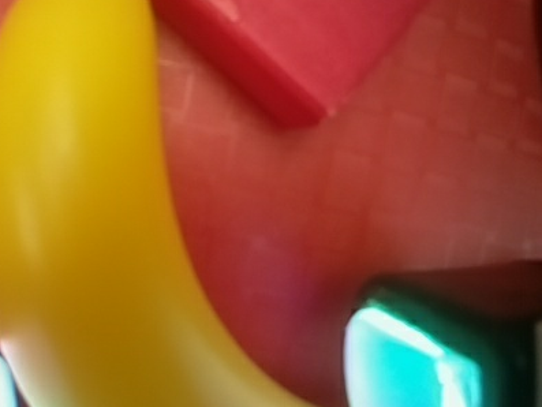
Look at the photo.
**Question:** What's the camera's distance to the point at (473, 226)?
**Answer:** around 8.4cm

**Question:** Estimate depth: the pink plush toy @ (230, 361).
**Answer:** pink plush toy not found

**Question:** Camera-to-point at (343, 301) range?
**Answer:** around 7.9cm

